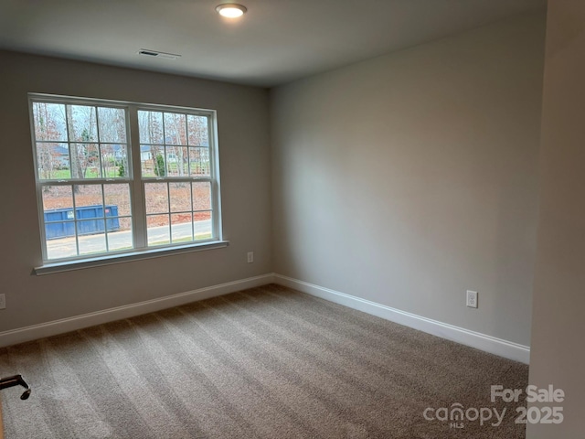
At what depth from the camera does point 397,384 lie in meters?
2.48

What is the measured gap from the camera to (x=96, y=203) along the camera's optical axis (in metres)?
3.62

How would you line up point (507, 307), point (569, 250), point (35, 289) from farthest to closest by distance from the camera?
point (35, 289), point (507, 307), point (569, 250)

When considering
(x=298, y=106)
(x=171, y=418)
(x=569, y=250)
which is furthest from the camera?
(x=298, y=106)

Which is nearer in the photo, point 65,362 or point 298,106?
point 65,362

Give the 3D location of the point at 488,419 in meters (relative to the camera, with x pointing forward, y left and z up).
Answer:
(2.13, -1.10, -1.12)

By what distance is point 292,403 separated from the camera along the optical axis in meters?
2.29

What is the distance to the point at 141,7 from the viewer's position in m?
2.30

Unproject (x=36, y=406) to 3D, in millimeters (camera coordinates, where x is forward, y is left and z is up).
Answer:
(2324, 1561, -1138)

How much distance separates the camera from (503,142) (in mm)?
2713

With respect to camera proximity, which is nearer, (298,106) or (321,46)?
(321,46)

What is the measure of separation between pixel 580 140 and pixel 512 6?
4.64ft

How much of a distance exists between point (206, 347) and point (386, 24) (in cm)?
276

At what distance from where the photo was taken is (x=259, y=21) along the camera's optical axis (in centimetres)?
255

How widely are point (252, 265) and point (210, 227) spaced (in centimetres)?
72

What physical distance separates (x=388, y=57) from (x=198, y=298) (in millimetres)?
3092

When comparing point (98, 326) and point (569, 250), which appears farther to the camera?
point (98, 326)

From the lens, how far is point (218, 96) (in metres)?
4.23

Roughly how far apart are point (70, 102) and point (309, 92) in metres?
2.30

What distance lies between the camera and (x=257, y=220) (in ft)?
15.4

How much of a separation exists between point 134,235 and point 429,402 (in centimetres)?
302

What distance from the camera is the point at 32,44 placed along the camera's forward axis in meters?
2.89

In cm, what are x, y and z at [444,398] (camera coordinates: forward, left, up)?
(232, -92, -108)
